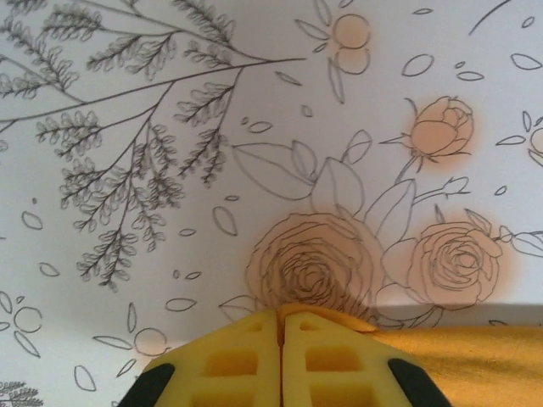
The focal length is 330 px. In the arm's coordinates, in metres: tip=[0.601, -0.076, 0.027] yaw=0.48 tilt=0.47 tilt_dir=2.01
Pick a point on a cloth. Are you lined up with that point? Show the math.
Cloth: pixel (484, 366)
Where the gripper would land: (280, 321)
Gap right in the picture ≈ 0.057 m
Gap up in the picture ≈ -0.013 m
Picture right, in the arm's axes = (cos(yaw), sin(yaw)) = (cos(0.48), sin(0.48)) = (0.887, 0.462)
Picture up, in the arm's axes = (-sin(yaw), cos(yaw)) = (-0.462, 0.887)
Move = gap right × picture right + gap up × picture up = 0.057 × (0.887, 0.462) + (-0.013) × (-0.462, 0.887) = (0.057, 0.015) m
Goal = tip + move = (0.601, -0.076) + (0.057, 0.015) = (0.658, -0.061) m
Distance to move = √(0.057² + 0.015²) = 0.059 m
Lined up (within 0.02 m)? 0.059 ≥ 0.02, so no
